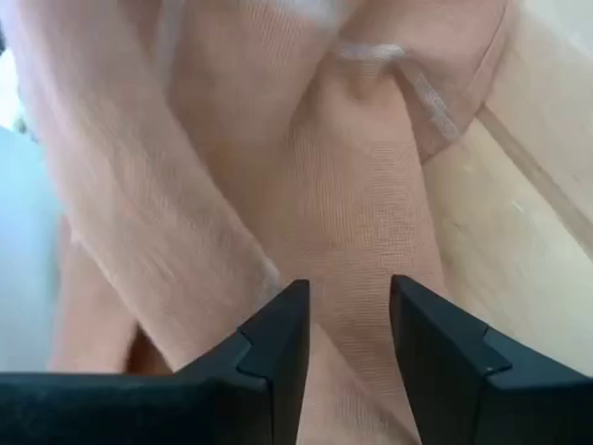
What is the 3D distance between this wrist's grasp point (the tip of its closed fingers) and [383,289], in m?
0.034

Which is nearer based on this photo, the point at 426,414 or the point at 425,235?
the point at 426,414

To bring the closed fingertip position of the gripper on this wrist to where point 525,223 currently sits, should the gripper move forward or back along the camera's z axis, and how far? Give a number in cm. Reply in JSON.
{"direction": "forward", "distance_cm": 2.6}

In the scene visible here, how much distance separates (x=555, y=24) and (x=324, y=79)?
0.100 m

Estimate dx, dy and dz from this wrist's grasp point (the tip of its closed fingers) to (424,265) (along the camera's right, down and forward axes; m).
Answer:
(0.029, -0.005, 0.031)

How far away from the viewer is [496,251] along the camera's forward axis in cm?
13.6

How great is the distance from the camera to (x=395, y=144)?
0.157 meters

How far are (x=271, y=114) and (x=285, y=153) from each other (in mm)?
16

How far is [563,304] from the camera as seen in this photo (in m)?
0.118

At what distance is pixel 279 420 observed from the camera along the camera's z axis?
64mm

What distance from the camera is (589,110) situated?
138mm

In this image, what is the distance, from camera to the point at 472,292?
13.5cm

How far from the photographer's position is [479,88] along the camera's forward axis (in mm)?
167

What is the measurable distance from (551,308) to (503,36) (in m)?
0.122

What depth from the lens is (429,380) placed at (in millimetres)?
79

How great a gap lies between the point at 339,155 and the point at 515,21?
0.344ft

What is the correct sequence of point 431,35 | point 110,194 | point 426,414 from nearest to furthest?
point 426,414 < point 110,194 < point 431,35

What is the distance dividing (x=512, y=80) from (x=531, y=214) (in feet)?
0.206

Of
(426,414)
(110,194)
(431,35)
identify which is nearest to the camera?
(426,414)

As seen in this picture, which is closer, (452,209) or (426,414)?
(426,414)

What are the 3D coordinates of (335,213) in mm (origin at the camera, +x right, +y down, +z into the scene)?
(15, -3, 151)

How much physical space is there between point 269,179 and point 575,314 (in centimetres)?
11.4

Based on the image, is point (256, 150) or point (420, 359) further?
point (256, 150)

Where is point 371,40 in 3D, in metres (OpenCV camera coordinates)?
(0.032, -0.079, 0.171)

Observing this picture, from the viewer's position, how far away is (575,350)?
11.1cm

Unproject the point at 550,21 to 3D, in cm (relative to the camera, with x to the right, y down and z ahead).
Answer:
(10.8, -8.5, 16.3)

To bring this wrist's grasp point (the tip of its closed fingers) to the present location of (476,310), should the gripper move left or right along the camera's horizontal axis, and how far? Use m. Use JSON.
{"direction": "right", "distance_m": 0.045}
